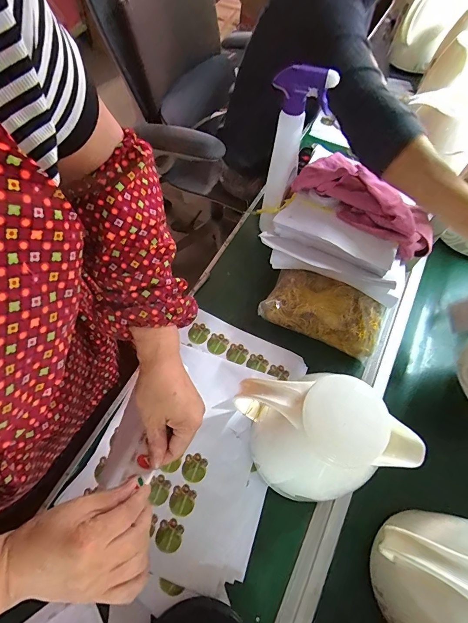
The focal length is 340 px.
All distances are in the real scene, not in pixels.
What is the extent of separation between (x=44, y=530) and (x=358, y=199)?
1.764ft

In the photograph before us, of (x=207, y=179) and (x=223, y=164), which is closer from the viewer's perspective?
(x=223, y=164)

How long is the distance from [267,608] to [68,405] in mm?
345

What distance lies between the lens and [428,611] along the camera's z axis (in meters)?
0.331

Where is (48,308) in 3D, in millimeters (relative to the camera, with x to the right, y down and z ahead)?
(-137, -2, 251)

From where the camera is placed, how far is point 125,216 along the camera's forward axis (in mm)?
325

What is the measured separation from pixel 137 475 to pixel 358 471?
229mm

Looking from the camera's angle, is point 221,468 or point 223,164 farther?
point 223,164

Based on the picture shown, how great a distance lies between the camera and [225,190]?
0.929 meters

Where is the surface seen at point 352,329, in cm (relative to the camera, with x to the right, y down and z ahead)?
(18.2, 2.7, 52.0)

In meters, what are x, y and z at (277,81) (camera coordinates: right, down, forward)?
(0.054, -0.286, 0.422)

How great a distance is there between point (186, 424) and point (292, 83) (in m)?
0.416

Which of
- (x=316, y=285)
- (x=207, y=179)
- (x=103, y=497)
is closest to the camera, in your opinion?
(x=103, y=497)

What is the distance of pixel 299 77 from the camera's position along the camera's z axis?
40.6 cm

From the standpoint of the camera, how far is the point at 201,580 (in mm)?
422

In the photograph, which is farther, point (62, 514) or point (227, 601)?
point (227, 601)

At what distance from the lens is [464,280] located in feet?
2.138

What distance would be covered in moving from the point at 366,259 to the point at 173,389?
31.7 centimetres

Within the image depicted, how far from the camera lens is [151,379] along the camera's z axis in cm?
35.4

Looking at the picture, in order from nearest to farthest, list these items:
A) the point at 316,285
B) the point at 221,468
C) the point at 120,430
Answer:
the point at 120,430, the point at 221,468, the point at 316,285

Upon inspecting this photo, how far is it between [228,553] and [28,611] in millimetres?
251

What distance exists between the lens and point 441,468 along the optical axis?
65.6 cm

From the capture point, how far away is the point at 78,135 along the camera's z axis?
0.924 feet
